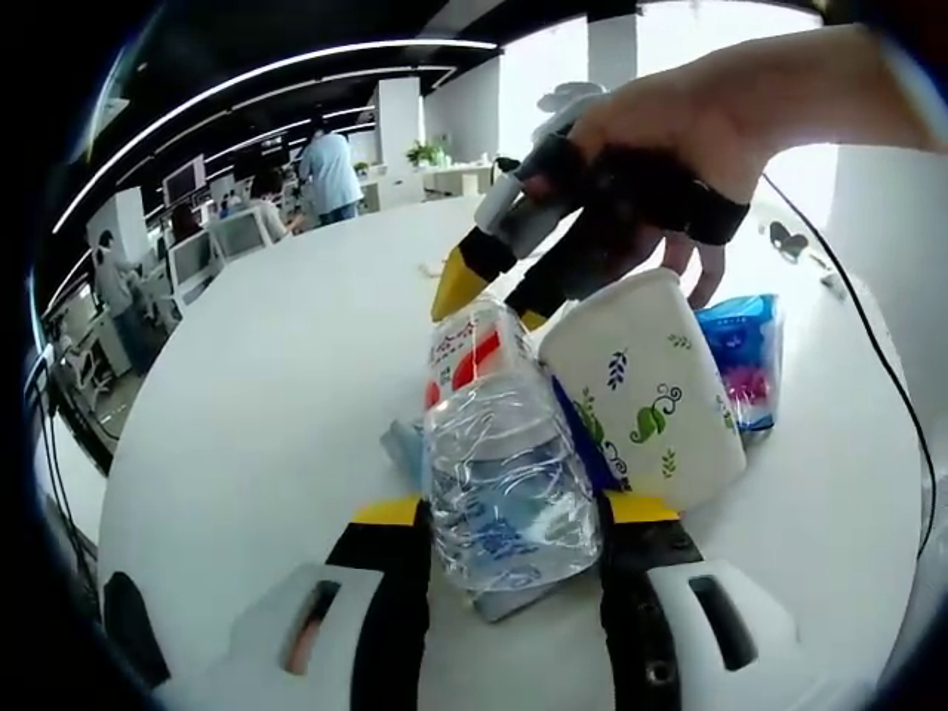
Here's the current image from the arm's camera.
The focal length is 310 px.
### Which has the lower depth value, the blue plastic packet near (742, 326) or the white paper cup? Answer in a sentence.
Comparing how far the blue plastic packet near (742, 326) and the white paper cup are from the camera, the nearer is the white paper cup.

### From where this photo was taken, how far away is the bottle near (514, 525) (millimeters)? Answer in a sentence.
The bottle near (514, 525) sits 86mm from the camera.

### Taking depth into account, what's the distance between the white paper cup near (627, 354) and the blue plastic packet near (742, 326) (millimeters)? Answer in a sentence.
The vector from the white paper cup near (627, 354) to the blue plastic packet near (742, 326) has a length of 85mm.

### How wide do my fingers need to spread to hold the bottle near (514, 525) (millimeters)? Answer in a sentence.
The breadth of the bottle near (514, 525) is about 50mm.

